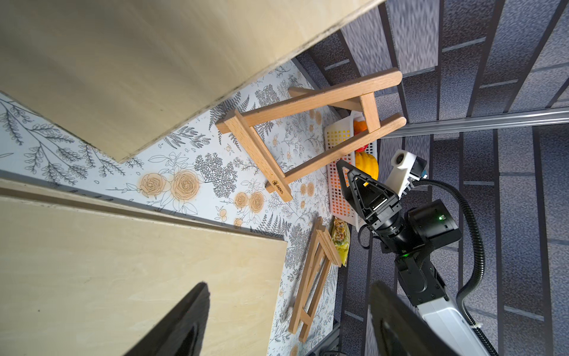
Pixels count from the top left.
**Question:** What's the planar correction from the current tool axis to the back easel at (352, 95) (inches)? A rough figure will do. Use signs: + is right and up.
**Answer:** [4, 2]

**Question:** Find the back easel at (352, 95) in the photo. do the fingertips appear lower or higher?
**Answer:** lower

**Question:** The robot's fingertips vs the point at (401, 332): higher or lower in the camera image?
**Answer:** higher

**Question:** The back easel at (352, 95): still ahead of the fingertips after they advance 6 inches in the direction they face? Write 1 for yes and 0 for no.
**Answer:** 1

